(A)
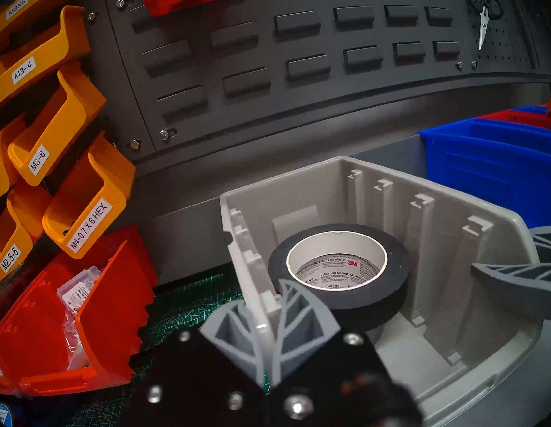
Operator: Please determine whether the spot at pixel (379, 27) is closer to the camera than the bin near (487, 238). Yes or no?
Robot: no
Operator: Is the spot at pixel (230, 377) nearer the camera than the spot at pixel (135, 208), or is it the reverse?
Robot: the spot at pixel (230, 377)
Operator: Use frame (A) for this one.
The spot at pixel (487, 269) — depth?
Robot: 11.9 cm
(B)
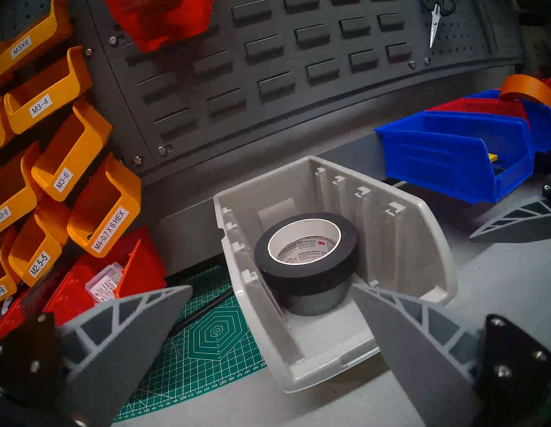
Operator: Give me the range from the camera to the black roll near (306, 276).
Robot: 21.2 cm
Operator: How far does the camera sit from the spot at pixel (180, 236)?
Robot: 31.9 cm
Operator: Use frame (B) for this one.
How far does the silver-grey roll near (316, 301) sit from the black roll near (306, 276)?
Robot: 4.2 cm
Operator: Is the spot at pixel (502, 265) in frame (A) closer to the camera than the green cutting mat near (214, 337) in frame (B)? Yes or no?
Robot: yes
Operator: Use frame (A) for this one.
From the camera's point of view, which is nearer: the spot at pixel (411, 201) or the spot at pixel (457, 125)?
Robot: the spot at pixel (411, 201)
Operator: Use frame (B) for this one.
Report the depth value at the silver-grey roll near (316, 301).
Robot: 23.5 cm
